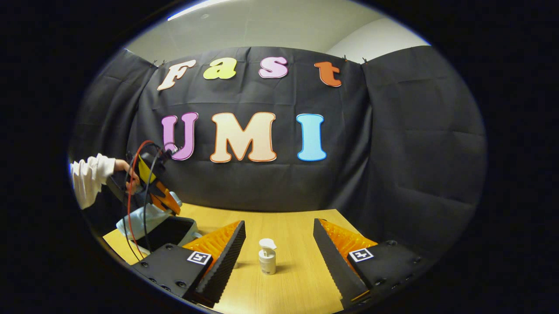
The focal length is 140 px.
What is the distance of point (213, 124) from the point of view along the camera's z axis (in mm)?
689

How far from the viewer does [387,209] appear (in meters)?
0.60

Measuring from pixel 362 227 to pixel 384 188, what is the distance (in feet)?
1.24

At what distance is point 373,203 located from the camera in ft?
2.38

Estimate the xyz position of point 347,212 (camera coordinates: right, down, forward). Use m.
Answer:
(0.471, 0.402, 0.819)

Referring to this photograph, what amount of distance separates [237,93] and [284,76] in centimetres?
33.8

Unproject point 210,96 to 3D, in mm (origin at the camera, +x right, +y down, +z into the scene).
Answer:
(-418, -449, 687)

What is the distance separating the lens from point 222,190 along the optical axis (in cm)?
72.2

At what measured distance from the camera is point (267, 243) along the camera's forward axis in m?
0.26

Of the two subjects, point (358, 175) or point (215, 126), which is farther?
point (358, 175)

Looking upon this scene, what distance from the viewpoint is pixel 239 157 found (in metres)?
0.71

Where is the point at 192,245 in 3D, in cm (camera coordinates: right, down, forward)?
(-7.1, 7.8, 7.6)

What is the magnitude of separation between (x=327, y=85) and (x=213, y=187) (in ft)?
3.45

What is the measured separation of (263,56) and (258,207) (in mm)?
1184

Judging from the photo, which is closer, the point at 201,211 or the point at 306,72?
the point at 201,211

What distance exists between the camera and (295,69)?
2.535ft

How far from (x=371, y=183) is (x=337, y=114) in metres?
0.57

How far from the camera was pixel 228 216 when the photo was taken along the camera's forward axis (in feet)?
2.20

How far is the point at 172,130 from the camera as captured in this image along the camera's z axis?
63.4 centimetres

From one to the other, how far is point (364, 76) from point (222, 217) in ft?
5.15

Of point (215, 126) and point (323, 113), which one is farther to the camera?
point (323, 113)
